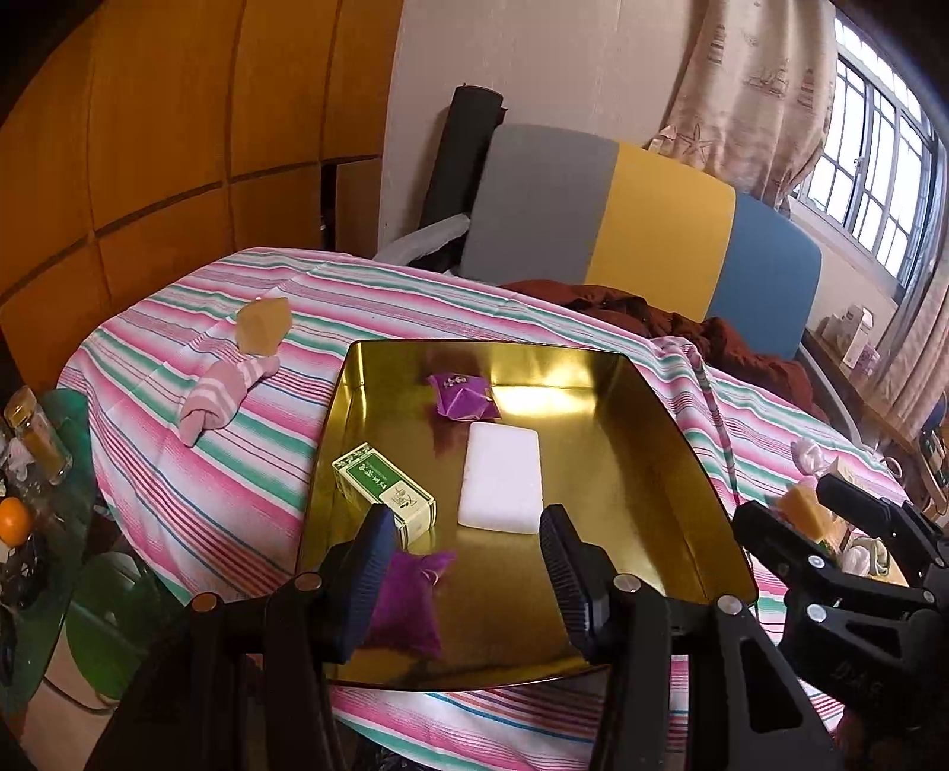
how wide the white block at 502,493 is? ~5.6 centimetres
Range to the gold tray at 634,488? ~28.7 centimetres
